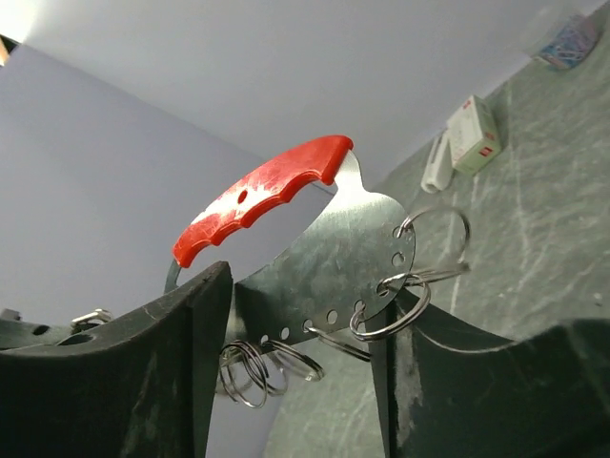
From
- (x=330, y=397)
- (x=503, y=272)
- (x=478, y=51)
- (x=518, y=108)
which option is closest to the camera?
(x=503, y=272)

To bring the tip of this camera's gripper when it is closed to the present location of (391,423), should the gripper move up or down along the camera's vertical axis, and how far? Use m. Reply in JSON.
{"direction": "down", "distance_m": 0.036}

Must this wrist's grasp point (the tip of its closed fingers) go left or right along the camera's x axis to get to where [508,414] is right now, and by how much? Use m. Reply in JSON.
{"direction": "right", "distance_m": 0.028}

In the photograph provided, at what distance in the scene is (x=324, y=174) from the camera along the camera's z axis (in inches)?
5.51

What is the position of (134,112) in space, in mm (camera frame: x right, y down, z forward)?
(-432, -278, 907)

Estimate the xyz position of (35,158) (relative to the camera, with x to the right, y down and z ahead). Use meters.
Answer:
(-0.597, -0.146, 0.801)

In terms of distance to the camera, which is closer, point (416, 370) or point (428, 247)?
point (416, 370)

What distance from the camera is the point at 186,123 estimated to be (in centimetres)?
94.5

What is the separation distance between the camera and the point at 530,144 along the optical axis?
426 mm

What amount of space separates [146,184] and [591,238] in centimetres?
84.2

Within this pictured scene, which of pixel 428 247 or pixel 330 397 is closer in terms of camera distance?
pixel 428 247

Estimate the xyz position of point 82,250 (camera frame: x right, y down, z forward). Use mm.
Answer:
(-484, 51, 782)

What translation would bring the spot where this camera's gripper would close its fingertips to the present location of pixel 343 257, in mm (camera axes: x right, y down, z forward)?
(13, -7, -29)

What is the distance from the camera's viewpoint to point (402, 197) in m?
0.70

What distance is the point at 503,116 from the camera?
0.50m

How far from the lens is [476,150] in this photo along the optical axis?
475 millimetres

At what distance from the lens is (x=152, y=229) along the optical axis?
844 millimetres

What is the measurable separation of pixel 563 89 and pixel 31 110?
1.00m

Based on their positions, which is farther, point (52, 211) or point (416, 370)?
point (52, 211)

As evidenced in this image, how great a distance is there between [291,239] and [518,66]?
60.9 centimetres

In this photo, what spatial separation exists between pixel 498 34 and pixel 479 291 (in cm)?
36.9

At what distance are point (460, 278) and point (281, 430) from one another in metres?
0.51

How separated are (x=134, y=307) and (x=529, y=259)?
0.74 m

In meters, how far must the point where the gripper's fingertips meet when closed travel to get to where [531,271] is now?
0.28

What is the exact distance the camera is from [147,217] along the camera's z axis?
0.85 metres

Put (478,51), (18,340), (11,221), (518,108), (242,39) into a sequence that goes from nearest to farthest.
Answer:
(18,340) < (518,108) < (478,51) < (242,39) < (11,221)

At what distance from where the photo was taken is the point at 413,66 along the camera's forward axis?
60.9cm
